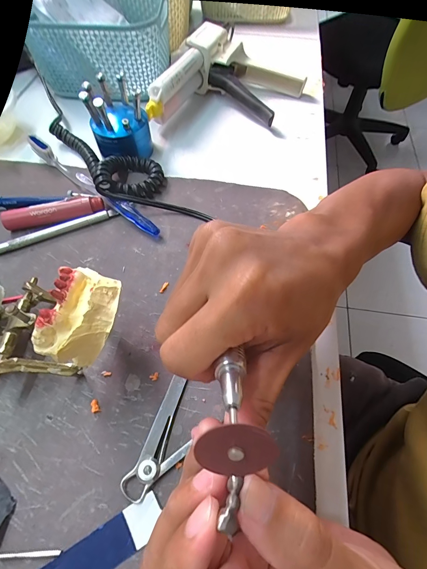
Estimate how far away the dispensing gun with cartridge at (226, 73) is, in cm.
36.4
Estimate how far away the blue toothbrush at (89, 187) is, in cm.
30.0
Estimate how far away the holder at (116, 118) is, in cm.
31.5
